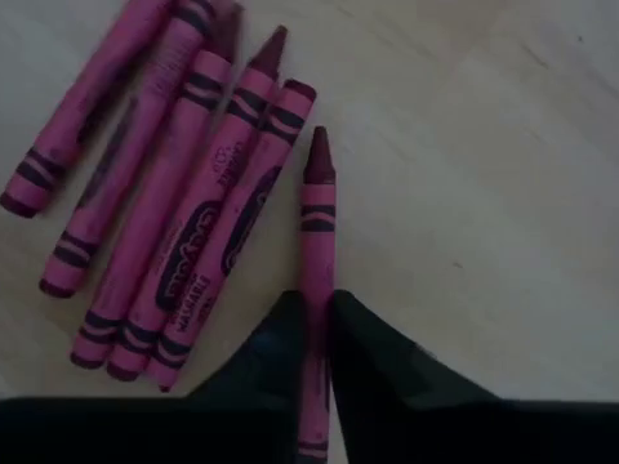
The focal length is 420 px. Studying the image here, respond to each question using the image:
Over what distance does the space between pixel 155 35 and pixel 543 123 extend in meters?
0.095

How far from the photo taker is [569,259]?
0.375 feet

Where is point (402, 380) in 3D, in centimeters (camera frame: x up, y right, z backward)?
(-2.2, 1.3, -6.2)

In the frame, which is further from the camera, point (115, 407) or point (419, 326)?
point (419, 326)

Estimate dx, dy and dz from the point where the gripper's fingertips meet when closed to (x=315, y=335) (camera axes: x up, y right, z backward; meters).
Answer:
(-0.004, -0.001, 0.016)

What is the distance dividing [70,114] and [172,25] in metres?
0.029

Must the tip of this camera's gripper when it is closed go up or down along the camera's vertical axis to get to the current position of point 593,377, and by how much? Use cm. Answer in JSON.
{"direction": "down", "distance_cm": 2.1}

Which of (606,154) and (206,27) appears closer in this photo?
(206,27)

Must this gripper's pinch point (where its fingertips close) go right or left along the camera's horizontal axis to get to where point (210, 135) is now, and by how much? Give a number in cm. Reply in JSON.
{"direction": "left", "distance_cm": 2.5}

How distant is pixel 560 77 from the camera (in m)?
0.107

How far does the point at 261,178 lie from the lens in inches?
3.62

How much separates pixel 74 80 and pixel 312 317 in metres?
0.074

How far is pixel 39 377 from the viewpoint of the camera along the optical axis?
95 mm

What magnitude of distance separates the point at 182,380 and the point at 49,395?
0.032 m

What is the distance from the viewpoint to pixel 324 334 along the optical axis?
94mm

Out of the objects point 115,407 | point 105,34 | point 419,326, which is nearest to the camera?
point 115,407

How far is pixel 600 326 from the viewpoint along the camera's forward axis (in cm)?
11.9

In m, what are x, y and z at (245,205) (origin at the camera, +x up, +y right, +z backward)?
(0.006, -0.014, -0.092)

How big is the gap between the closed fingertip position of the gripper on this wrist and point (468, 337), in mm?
41

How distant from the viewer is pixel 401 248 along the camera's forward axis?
0.348 feet

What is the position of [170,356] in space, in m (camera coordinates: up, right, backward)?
(-0.028, -0.032, -0.093)

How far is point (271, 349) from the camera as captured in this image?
0.070 m

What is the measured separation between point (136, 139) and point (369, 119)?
0.053 meters

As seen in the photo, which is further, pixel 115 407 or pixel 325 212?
pixel 325 212

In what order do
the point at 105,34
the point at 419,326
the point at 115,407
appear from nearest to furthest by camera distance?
the point at 115,407, the point at 105,34, the point at 419,326

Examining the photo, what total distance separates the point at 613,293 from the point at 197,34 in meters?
0.124

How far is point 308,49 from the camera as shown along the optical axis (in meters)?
0.096
